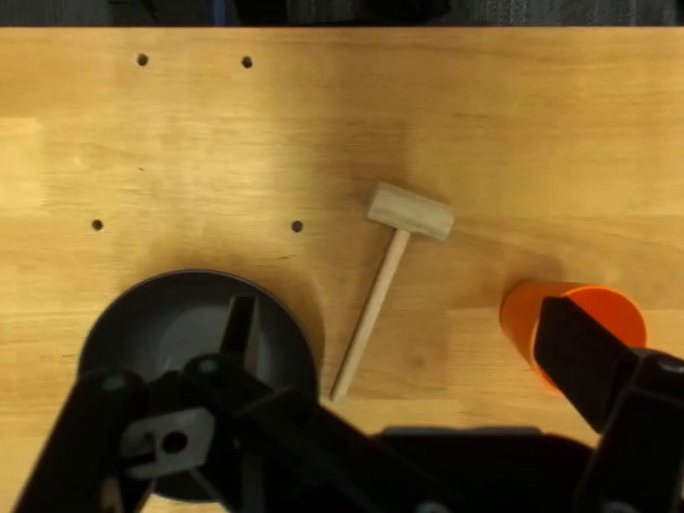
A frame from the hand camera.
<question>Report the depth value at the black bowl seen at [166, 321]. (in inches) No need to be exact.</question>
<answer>approximately 16 inches</answer>
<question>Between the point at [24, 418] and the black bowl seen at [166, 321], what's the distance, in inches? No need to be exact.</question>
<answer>approximately 6 inches</answer>
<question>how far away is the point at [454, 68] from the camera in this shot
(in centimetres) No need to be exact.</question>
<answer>approximately 41 centimetres</answer>
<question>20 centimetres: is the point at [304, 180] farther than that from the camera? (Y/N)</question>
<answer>Y</answer>
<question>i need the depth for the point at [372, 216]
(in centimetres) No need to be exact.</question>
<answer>approximately 40 centimetres</answer>
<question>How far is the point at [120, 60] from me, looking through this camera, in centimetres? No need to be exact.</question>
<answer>approximately 39 centimetres</answer>
